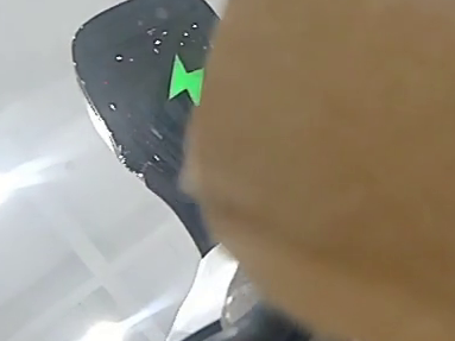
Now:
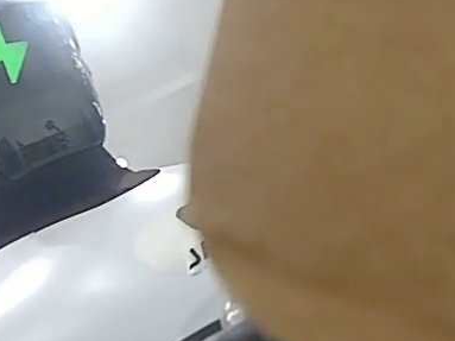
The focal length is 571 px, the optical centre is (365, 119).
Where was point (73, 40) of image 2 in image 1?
hidden
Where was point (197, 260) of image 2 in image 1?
hidden
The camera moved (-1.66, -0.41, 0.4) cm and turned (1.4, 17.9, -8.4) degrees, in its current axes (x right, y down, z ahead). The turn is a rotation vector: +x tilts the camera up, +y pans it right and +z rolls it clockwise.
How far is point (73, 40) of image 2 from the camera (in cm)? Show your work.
In image 1: hidden, so can't triangulate
Estimated depth: about 53.1 cm
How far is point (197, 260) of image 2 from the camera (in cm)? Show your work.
In image 1: hidden, so can't triangulate
Estimated depth: about 36.5 cm
